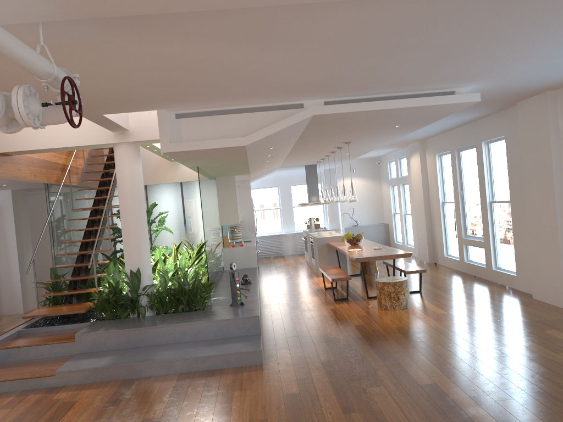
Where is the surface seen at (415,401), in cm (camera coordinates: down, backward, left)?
(149, -380, -105)

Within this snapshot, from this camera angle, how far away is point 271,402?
4039mm

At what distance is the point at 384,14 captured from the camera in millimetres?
2903

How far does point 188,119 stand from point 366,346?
10.2ft

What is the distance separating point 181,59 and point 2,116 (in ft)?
4.34

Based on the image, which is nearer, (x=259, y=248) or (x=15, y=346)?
(x=15, y=346)

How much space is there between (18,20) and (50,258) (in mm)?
9175

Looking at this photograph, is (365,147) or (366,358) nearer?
(366,358)

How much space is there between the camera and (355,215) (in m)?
14.6

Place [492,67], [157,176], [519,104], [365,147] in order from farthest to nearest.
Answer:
[157,176], [365,147], [519,104], [492,67]

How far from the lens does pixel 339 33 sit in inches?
125

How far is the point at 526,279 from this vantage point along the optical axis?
7096 millimetres

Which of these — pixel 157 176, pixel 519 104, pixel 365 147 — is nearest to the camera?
pixel 519 104

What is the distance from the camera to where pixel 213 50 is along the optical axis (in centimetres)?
328

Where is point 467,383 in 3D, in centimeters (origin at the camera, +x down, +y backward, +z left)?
(144, -405, -155)

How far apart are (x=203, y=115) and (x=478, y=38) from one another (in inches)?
111

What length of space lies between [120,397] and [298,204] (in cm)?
810

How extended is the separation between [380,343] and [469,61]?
3024 millimetres

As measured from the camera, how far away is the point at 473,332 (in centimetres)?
543

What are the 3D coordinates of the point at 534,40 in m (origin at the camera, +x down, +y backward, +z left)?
(-1.31, -3.75, -1.94)

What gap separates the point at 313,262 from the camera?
1130 centimetres

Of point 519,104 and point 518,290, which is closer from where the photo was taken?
point 519,104

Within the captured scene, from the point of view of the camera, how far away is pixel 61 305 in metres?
6.54
